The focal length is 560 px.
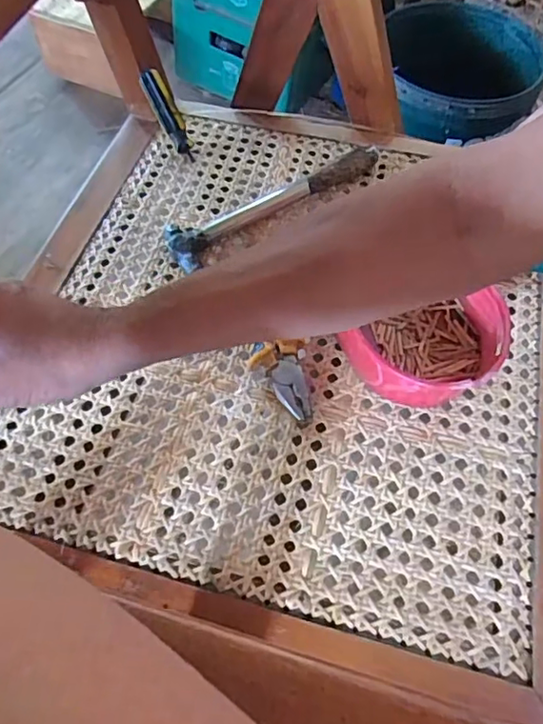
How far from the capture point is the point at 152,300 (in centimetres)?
33.8

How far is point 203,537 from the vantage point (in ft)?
1.335

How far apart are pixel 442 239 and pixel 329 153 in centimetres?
31.3

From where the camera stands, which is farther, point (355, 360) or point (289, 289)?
point (355, 360)

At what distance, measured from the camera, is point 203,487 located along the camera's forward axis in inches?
16.67

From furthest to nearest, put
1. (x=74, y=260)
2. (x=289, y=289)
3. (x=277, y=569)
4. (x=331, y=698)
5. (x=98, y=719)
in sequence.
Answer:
1. (x=74, y=260)
2. (x=277, y=569)
3. (x=289, y=289)
4. (x=331, y=698)
5. (x=98, y=719)

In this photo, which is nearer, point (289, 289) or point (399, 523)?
point (289, 289)

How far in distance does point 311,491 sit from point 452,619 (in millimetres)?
122

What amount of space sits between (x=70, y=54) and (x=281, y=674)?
1.420 metres

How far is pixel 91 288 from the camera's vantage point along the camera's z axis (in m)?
0.510

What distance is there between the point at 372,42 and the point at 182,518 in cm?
46.7

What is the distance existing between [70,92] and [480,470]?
1.296 m

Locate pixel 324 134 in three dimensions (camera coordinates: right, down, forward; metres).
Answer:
(0.058, -0.253, 0.596)

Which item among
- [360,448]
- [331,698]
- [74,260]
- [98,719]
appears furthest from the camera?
[74,260]

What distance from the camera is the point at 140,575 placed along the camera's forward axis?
39.4cm

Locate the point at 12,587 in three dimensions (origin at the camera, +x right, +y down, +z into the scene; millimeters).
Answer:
(-47, 40, 107)

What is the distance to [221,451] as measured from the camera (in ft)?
1.431

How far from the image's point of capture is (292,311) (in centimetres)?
34.6

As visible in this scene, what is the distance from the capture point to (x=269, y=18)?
51.0 cm

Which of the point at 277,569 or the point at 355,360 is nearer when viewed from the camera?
the point at 277,569

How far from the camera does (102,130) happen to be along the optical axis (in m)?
1.266

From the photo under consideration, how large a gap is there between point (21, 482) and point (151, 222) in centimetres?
26.4

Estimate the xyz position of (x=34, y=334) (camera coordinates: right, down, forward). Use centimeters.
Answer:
(-14.2, -1.9, 34.1)
